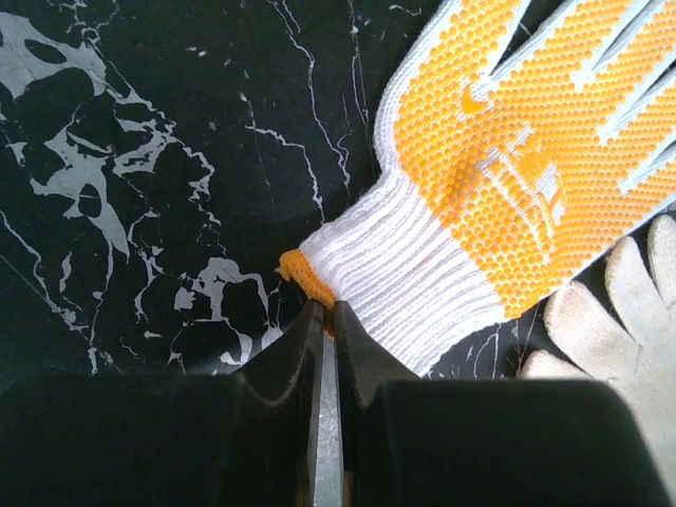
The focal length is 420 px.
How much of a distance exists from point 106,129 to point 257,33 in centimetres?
5.7

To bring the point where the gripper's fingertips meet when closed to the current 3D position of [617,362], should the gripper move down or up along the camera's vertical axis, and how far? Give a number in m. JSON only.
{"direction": "down", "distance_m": 0.035}

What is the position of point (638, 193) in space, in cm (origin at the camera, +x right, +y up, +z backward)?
(14.7, 3.0, -19.4)

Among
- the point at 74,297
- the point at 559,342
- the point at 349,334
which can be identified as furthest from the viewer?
the point at 559,342

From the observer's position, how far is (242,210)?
0.462 feet

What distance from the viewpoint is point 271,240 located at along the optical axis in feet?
0.478

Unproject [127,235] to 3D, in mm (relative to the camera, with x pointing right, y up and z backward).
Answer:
(-64, 7, -130)

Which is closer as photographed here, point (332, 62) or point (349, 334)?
point (349, 334)

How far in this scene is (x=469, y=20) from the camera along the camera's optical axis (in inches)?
5.97

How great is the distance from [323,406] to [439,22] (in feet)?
0.491

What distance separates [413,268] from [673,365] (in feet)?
0.586

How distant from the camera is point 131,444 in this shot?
31 mm

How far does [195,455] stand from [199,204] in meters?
0.115

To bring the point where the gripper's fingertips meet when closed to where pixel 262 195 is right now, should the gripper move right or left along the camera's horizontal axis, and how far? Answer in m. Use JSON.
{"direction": "left", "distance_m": 0.022}

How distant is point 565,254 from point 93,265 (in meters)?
0.185

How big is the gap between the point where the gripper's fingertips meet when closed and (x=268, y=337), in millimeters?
24

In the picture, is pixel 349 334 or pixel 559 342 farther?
pixel 559 342

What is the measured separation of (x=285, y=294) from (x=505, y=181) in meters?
0.095

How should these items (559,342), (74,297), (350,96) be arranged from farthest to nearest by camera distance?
(559,342), (350,96), (74,297)

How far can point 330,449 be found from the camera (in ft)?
0.541

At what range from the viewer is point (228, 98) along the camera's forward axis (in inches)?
5.29

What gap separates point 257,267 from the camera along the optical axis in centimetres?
14.5

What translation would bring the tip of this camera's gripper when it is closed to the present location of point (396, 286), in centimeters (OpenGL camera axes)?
(2.6, 0.8, -0.6)

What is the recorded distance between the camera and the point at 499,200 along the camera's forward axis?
159 millimetres

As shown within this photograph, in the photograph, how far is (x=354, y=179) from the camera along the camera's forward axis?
153 millimetres

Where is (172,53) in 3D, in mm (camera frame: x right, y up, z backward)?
(-49, 63, -127)

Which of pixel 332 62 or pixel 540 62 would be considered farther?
pixel 540 62
